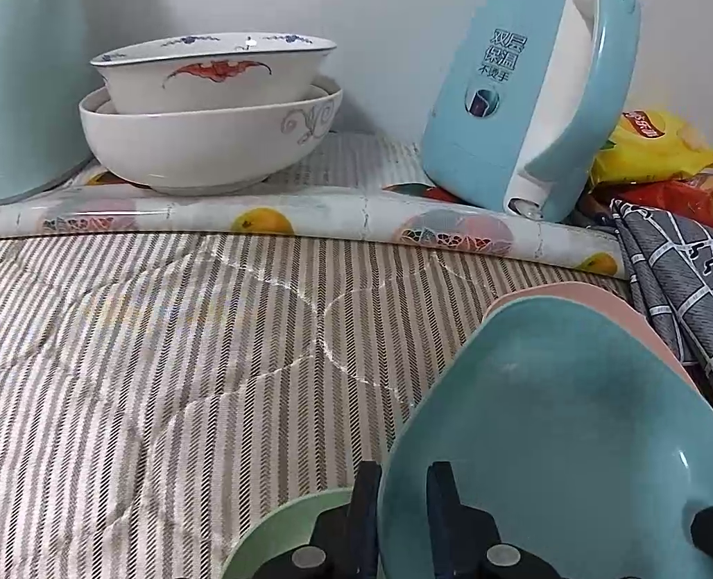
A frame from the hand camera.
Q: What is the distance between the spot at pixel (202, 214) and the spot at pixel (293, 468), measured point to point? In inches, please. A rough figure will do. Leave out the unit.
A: 6
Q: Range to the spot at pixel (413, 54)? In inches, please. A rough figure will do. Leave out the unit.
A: 15
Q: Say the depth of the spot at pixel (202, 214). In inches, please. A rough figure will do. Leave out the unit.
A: 10
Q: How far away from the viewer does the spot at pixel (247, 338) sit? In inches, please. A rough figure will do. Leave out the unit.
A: 8
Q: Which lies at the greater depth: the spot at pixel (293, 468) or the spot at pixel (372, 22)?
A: spot at pixel (372, 22)
